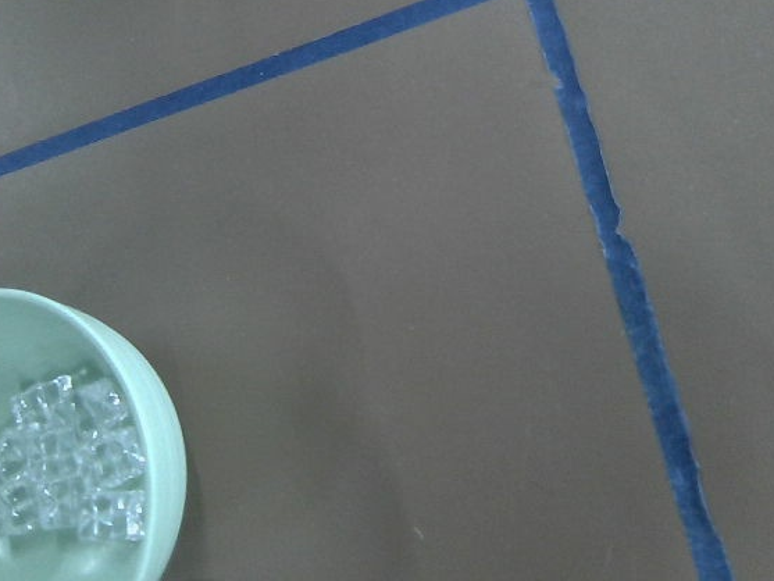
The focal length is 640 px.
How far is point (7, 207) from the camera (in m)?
0.301
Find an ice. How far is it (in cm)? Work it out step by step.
Location: (113, 512)
Endpoints: (111, 491), (111, 539)
Size in the image = 539 - 491 = 48 px
Real size: about 1.9 cm
Depth = focal length * real size / size in the image = 640 * 1.9 / 48 = 25.3 cm
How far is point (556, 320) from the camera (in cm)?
22.6
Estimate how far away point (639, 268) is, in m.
0.221
